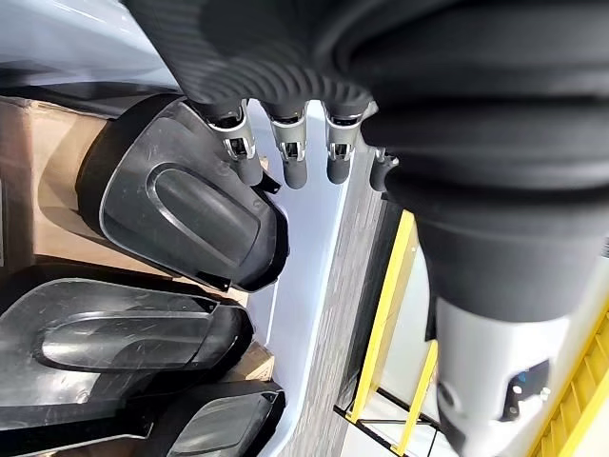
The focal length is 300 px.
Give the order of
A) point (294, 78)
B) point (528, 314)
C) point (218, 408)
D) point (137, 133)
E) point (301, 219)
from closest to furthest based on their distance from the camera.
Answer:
1. point (528, 314)
2. point (294, 78)
3. point (137, 133)
4. point (218, 408)
5. point (301, 219)

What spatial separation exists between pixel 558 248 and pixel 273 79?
7.6 centimetres

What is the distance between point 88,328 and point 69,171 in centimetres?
12.6

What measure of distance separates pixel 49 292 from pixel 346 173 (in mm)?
219

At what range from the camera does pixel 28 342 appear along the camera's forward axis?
0.698 ft

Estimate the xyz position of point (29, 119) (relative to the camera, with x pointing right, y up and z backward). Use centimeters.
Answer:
(-17.7, 8.0, -18.7)

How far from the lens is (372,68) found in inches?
2.22

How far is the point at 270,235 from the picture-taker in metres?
0.416

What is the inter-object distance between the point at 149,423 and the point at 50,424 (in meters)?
0.077

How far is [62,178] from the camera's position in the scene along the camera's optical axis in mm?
206

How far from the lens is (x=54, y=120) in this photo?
0.641 feet

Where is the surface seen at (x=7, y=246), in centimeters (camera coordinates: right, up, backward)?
(-22.1, 0.0, -21.5)

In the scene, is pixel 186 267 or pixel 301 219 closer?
pixel 186 267

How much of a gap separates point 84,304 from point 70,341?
3.4 cm

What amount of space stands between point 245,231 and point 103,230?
0.179 metres

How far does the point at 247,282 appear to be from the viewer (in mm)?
397

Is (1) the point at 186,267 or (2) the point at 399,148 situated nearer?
(2) the point at 399,148

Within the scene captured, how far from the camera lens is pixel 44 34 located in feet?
0.478

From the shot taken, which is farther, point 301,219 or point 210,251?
point 301,219

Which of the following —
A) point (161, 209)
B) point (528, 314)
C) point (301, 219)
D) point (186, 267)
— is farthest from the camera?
point (301, 219)

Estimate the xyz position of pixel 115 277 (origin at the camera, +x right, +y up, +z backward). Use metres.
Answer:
(-0.155, -0.025, -0.237)

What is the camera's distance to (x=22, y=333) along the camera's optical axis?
207 millimetres

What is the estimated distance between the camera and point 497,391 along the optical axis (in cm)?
6.0
